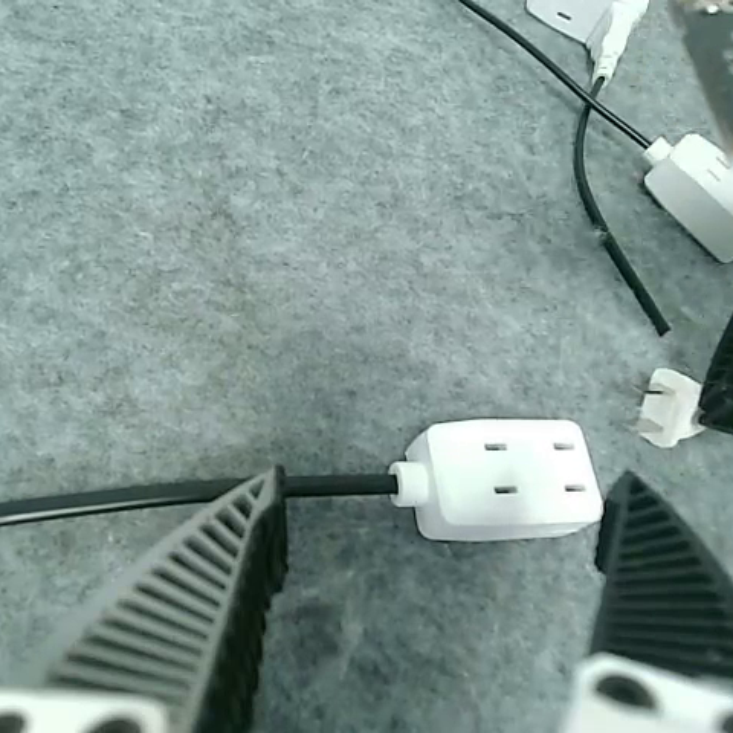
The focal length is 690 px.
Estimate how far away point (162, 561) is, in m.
0.09
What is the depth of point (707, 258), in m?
0.28
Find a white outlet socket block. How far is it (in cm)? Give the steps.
Position in the image: (478, 480)
Edge pixels: (398, 485), (595, 474)
Size in pixels = √((595 - 398)² + (485 - 474)²) = 197 px
Physical size ≈ 5.5 cm
Distance = focal length × physical size / size in pixels = 690 × 5.5 / 197 = 19.3 cm
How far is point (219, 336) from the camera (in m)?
0.19
